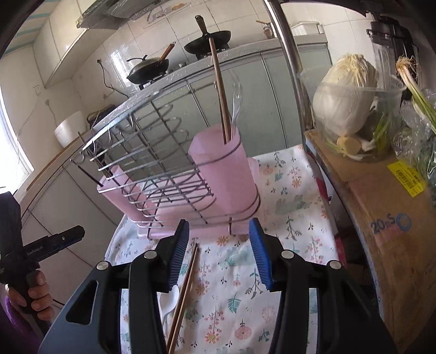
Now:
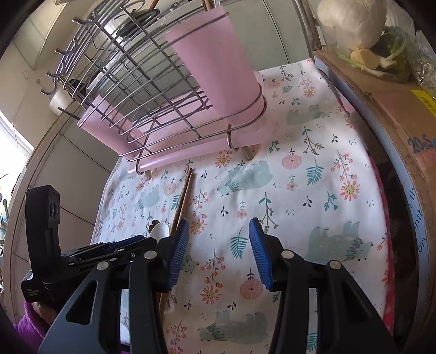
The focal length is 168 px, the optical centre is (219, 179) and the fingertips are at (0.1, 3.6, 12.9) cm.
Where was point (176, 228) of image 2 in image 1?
[185, 290]
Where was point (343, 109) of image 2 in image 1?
[322, 198]
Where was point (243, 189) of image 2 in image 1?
[238, 265]
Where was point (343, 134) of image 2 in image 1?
[318, 223]
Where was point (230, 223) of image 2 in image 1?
[228, 289]
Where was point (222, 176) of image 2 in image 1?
[222, 253]
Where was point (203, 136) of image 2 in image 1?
[209, 223]
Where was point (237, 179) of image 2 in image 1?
[234, 258]
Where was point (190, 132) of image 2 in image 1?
[198, 216]
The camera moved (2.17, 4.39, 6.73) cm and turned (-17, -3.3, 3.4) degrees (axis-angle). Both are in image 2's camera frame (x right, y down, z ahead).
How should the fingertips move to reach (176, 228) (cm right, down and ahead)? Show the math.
Match in image 1: (185, 290)
Lens distortion: too large to triangulate
Depth ≈ 20.4 cm
Right of the camera ≈ -5.5 cm
Down from the camera ≈ 6.2 cm
From the fingertips = (right, down, depth) - fingertips = (-5.5, 6.2, 20.4) - (0.1, 3.6, 12.9) = (-5.6, 2.6, 7.5) cm
If I closed now, would that point be between the fingertips? no
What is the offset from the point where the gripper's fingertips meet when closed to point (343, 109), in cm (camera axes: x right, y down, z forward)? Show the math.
Match in image 1: (322, 198)
Lens distortion: too large to triangulate
Depth ≈ 16.0 cm
Right of the camera ≈ 16.2 cm
Down from the camera ≈ -9.1 cm
From the fingertips = (right, down, depth) - fingertips = (16.2, -9.1, 16.0) - (0.1, 3.6, 12.9) = (16.1, -12.7, 3.1) cm
If I closed now, would that point be between the fingertips? no
